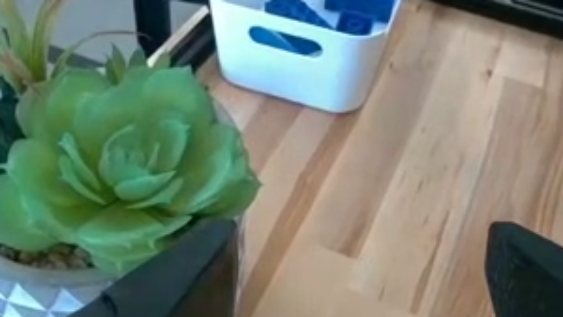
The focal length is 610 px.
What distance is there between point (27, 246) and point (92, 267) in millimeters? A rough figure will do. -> 25 mm
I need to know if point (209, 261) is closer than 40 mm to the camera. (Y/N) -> N
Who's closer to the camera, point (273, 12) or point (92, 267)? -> Point (92, 267)
